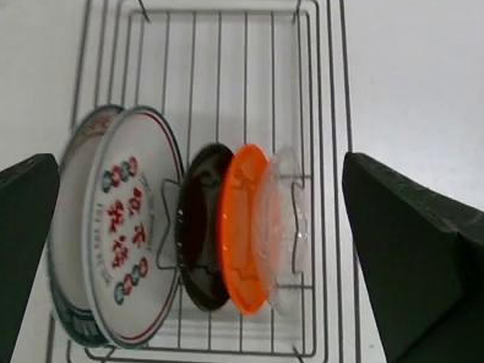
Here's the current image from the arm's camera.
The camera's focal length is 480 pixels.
1. The gripper must shift which way to line up with the rack at column 224, row 39, left or right?
right
2. Advance the TCP 50 centimetres along its approach direction: would it remain short of the rack at column 224, row 39?
No.
3. Tell me the gap between the fingertips and the orange plate at column 249, row 164. Answer in cm. Leave out the unit.
28
4. Along the approach direction, how far must the gripper still advance to reach the black plate at column 202, row 184 in cm? Leave out the unit.
12
5. Which way should the end effector shift to line up with the white plate at column 131, row 275, left or right?
left
6. How far ahead of your fingertips is the white plate at column 131, row 275, counting only the way the gripper faces in cm? Leave out the unit.
7
